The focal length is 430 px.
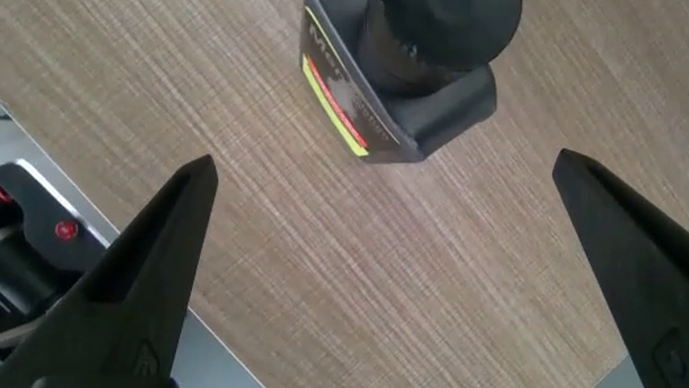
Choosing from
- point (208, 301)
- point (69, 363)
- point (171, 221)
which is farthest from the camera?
point (208, 301)

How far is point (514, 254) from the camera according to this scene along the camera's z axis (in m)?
0.230

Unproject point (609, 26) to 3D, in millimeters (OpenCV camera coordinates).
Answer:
(146, -92, 231)

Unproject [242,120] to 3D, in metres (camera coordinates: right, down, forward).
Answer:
(-0.049, -0.036, 0.208)

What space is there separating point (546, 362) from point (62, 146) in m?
0.272

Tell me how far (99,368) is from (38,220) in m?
0.774

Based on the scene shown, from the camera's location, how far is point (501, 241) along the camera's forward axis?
9.00 inches

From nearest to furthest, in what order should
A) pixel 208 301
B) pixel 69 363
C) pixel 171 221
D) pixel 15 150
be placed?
pixel 69 363 < pixel 171 221 < pixel 208 301 < pixel 15 150

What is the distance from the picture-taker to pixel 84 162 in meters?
0.201

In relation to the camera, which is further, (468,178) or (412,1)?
(468,178)

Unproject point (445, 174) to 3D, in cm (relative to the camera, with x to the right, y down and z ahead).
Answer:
(5.3, -1.0, 22.3)

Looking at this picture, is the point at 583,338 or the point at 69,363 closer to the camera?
the point at 69,363

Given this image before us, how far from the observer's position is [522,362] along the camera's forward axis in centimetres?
23.5

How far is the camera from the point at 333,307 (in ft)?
0.719

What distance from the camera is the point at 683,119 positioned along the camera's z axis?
0.784ft

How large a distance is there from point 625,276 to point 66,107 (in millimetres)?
224

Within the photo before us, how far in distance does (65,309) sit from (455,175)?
187mm

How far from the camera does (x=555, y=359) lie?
0.237m

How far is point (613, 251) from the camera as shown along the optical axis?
0.303 feet

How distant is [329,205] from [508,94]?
0.366 ft

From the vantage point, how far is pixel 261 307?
0.214m

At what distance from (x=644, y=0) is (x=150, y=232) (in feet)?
0.911

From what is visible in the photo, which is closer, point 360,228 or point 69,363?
point 69,363
